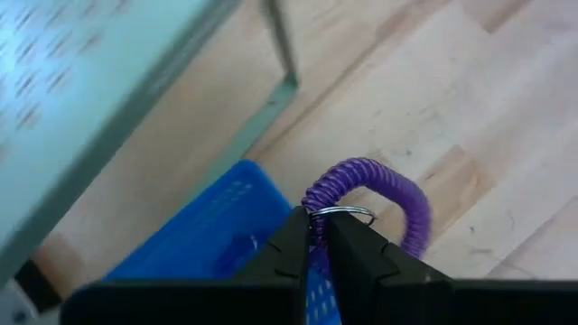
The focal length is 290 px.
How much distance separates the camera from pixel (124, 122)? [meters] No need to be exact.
Around 0.09 m.
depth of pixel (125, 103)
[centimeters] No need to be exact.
Around 9 cm.
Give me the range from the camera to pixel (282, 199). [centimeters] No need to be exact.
Around 18 cm.
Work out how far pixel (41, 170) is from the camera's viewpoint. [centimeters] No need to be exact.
Around 9 cm.
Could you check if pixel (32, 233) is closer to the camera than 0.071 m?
No.
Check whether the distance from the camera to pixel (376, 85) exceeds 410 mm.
No.
